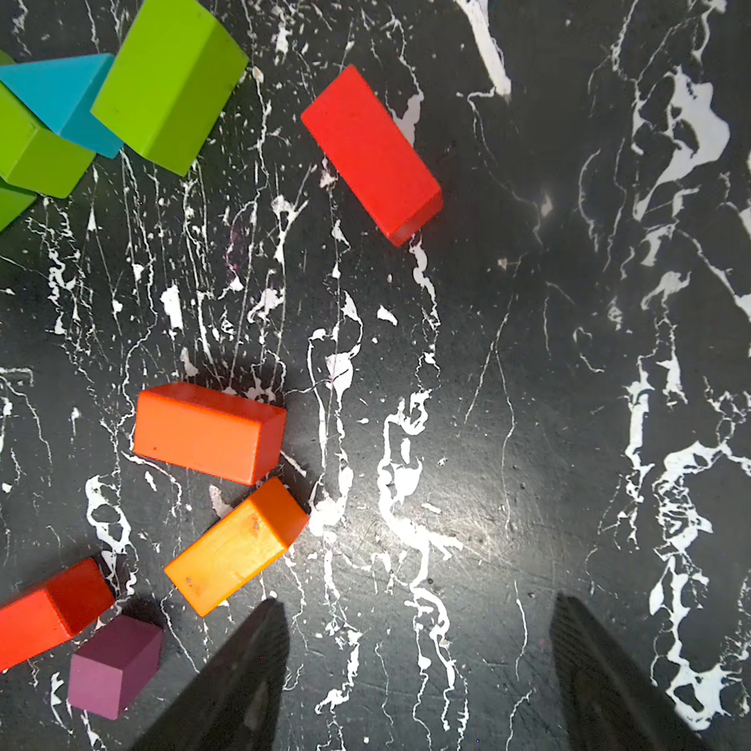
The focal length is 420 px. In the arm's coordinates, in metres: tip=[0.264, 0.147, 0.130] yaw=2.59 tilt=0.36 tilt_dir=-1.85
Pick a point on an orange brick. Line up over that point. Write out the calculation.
Orange brick: at (245, 543)
Spot straight below the gripper: (452, 457)
Error right in the image ≈ -0.096 m
Error up in the image ≈ -0.033 m
Image right, in the arm's axes = (cos(yaw), sin(yaw)) = (cos(2.59), sin(2.59)) = (-0.852, 0.524)
Image up, in the arm's axes = (-sin(yaw), cos(yaw)) = (-0.524, -0.852)
Move = error right · image right + error up · image up = -0.096 · (-0.852, 0.524) + (-0.033) · (-0.524, -0.852) = (0.099, -0.022) m
Target = tip + move = (0.264, 0.147) + (0.099, -0.022) = (0.363, 0.125) m
Length of the move = √(0.099² + (-0.022)²) = 0.101 m
Lined up before the move (within 0.02 m)? 0.101 ≥ 0.02, so no
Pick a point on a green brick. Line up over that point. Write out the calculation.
Green brick: at (178, 66)
Spot straight below the gripper: (452, 457)
Error right in the image ≈ -0.112 m
Error up in the image ≈ 0.160 m
Image right, in the arm's axes = (cos(yaw), sin(yaw)) = (cos(2.59), sin(2.59)) = (-0.852, 0.524)
Image up, in the arm's axes = (-sin(yaw), cos(yaw)) = (-0.524, -0.852)
Move = error right · image right + error up · image up = -0.112 · (-0.852, 0.524) + 0.160 · (-0.524, -0.852) = (0.012, -0.195) m
Target = tip + move = (0.264, 0.147) + (0.012, -0.195) = (0.276, -0.048) m
Length of the move = √(0.012² + (-0.195)²) = 0.195 m
Lined up before the move (within 0.02 m)? 0.195 ≥ 0.02, so no
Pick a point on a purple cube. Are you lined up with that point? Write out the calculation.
Purple cube: at (116, 661)
Spot straight below the gripper: (452, 457)
Error right in the image ≈ -0.173 m
Error up in the image ≈ -0.102 m
Image right, in the arm's axes = (cos(yaw), sin(yaw)) = (cos(2.59), sin(2.59)) = (-0.852, 0.524)
Image up, in the arm's axes = (-sin(yaw), cos(yaw)) = (-0.524, -0.852)
Move = error right · image right + error up · image up = -0.173 · (-0.852, 0.524) + (-0.102) · (-0.524, -0.852) = (0.201, -0.004) m
Target = tip + move = (0.264, 0.147) + (0.201, -0.004) = (0.465, 0.143) m
Length of the move = √(0.201² + (-0.004)²) = 0.201 m
Lined up (within 0.02 m)? 0.201 ≥ 0.02, so no
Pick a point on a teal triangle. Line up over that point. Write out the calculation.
Teal triangle: at (57, 87)
Spot straight below the gripper: (452, 457)
Error right in the image ≈ -0.168 m
Error up in the image ≈ 0.155 m
Image right, in the arm's axes = (cos(yaw), sin(yaw)) = (cos(2.59), sin(2.59)) = (-0.852, 0.524)
Image up, in the arm's axes = (-sin(yaw), cos(yaw)) = (-0.524, -0.852)
Move = error right · image right + error up · image up = -0.168 · (-0.852, 0.524) + 0.155 · (-0.524, -0.852) = (0.062, -0.220) m
Target = tip + move = (0.264, 0.147) + (0.062, -0.220) = (0.326, -0.073) m
Length of the move = √(0.062² + (-0.220)²) = 0.229 m
Lined up before the move (within 0.02 m)? 0.229 ≥ 0.02, so no
